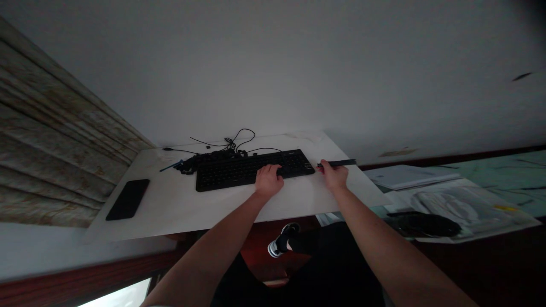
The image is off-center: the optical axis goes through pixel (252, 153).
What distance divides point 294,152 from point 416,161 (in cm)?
100.1

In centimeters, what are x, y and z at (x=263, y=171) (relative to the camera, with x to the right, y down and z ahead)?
(3.6, 7.6, 42.5)

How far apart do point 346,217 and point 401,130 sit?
1.056m

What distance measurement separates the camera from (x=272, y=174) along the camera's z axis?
40.6cm

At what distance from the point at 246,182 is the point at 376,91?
1.082 m

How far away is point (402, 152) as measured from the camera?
917mm

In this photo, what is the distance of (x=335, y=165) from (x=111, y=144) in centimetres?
76.5

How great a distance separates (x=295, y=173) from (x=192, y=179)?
368mm

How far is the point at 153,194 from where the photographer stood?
0.454 meters

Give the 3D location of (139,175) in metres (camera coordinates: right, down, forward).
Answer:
(-0.433, 0.113, 0.512)

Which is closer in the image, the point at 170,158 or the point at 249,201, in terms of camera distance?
the point at 249,201

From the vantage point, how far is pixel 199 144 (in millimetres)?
615

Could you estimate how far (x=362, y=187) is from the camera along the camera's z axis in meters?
0.438

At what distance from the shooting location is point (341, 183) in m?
0.378

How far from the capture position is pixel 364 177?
45.3cm

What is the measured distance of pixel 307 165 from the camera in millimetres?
488

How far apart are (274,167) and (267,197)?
119 millimetres

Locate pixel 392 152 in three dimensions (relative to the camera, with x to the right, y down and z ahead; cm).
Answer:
(96.1, -0.6, 91.2)

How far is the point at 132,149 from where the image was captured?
1.870ft
